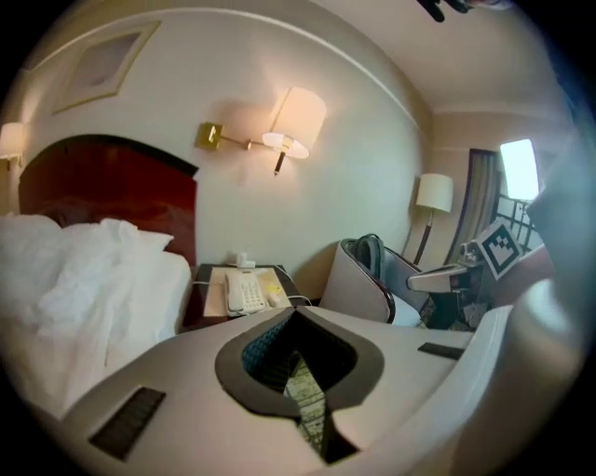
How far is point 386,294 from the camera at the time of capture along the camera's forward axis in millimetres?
570

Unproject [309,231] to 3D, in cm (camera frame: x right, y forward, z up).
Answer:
(10.5, 97.0, 2.3)

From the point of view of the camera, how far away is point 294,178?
81.2 cm

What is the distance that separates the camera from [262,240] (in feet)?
2.803

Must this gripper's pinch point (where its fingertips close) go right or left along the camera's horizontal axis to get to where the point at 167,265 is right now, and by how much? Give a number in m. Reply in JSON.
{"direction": "left", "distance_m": 0.577}

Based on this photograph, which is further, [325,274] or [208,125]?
[325,274]

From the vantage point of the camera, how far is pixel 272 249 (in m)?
0.900

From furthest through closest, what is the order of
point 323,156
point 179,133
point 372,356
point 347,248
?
point 347,248, point 323,156, point 179,133, point 372,356

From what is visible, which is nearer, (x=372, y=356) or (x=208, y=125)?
(x=372, y=356)

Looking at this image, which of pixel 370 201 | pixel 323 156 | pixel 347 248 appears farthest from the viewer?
pixel 370 201

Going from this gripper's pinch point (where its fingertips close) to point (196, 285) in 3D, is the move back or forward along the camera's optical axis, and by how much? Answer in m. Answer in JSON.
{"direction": "forward", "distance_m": 0.448}

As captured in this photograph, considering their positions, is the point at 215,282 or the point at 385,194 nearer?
the point at 215,282

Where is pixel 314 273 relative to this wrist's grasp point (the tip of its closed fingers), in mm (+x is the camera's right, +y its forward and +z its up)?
(153, 1009, -270)

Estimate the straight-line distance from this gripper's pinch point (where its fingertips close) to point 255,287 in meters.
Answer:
0.541

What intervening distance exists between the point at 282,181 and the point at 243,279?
22.40 inches

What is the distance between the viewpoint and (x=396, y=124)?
99.7 cm

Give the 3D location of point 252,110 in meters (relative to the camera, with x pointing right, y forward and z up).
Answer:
(-0.222, 0.592, 0.664)

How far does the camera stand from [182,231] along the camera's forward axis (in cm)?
63.7

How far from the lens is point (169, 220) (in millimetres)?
592

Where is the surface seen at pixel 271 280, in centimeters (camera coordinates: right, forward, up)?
(-12.7, 74.8, -25.4)

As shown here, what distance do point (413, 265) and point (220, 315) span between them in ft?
4.455

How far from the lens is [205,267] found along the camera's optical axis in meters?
0.708

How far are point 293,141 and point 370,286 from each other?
80.1 centimetres

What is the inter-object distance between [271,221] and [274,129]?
19.53 inches

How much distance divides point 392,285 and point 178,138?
6.006 feet

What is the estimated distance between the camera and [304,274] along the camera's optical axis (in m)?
1.080

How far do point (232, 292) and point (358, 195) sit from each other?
107.1 cm
